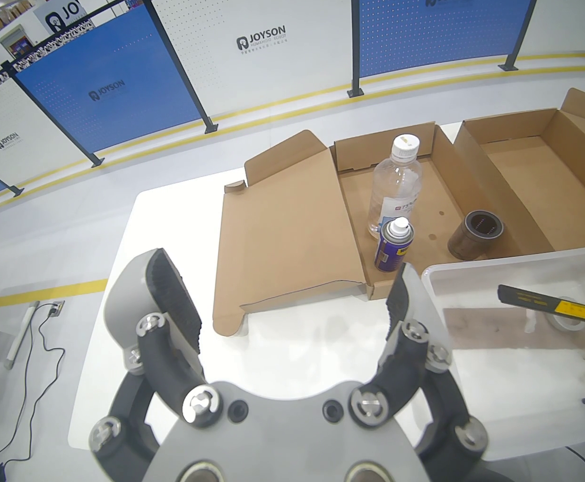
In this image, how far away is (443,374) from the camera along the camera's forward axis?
0.254 ft

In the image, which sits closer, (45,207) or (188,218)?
(188,218)

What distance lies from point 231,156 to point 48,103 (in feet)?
6.35

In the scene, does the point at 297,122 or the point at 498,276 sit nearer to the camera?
the point at 498,276

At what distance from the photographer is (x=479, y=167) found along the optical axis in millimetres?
420

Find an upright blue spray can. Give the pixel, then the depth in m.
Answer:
(393,245), 0.315 m

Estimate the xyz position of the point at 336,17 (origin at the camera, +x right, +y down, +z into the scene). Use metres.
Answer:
(0.339, -1.747, 1.742)

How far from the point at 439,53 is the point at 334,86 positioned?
94.9 cm

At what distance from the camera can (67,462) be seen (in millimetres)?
942

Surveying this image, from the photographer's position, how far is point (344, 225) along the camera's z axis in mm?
374

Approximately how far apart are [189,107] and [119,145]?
40.04 inches

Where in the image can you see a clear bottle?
[396, 185]

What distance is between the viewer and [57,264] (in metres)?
1.73

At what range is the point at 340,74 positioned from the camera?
211.0 centimetres

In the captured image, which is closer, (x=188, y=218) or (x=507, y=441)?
(x=507, y=441)

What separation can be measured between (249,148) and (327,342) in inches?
79.02

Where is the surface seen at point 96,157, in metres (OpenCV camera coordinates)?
(-2.332, -1.003, 2.545)

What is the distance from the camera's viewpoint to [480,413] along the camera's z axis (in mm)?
262

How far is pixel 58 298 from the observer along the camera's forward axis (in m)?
1.53
